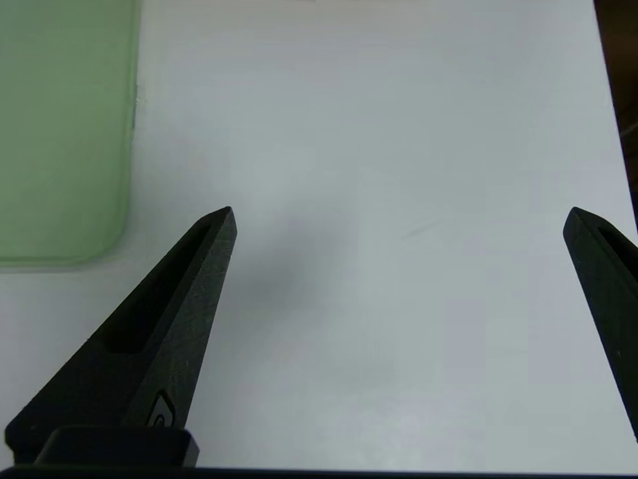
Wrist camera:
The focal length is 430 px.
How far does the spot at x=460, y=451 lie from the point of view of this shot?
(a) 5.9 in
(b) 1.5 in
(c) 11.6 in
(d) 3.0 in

(c) 11.6 in

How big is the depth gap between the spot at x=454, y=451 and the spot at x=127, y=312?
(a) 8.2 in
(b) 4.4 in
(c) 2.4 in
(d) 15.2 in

(a) 8.2 in

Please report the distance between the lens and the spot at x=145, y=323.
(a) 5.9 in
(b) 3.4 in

(b) 3.4 in

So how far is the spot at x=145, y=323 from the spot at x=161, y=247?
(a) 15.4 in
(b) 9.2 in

(b) 9.2 in

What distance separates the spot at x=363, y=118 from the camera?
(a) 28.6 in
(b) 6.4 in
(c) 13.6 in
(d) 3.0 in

(c) 13.6 in

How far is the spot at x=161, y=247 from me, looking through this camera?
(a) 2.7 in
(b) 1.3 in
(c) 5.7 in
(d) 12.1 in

(d) 12.1 in

